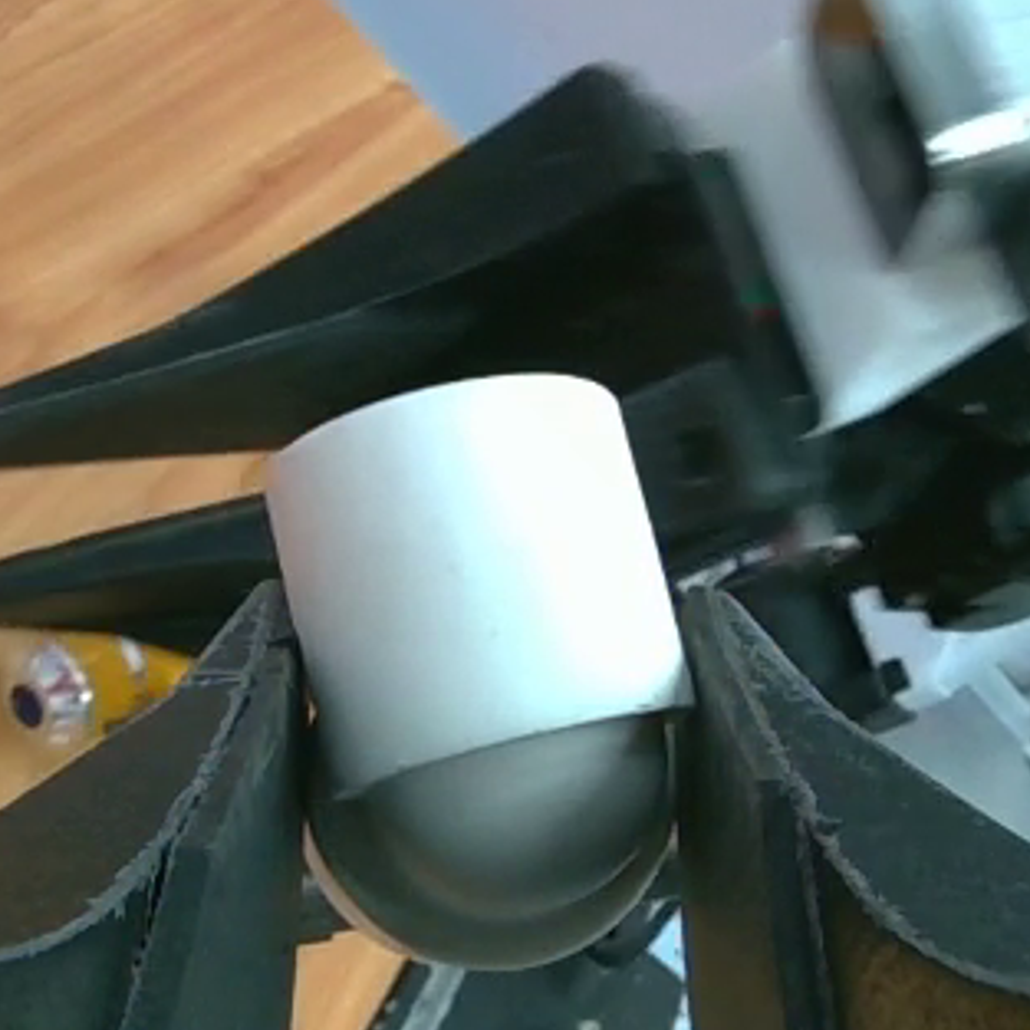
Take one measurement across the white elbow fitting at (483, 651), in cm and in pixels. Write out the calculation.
Real size ≈ 5.0 cm
Opposite edges: (452, 386), (521, 965)
Size in pixels = √((521 − 452)² + (965 − 386)²) = 583 px
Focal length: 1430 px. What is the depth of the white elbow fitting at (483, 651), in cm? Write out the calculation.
Distance = focal length × real size / size in pixels = 1430 × 5.0 / 583 = 12.3 cm
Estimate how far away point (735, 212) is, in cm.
21.9
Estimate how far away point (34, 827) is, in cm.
8.4
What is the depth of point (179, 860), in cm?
7.9
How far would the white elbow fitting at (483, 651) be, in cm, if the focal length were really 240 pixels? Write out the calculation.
Distance = focal length × real size / size in pixels = 240 × 5.0 / 583 = 2.1 cm
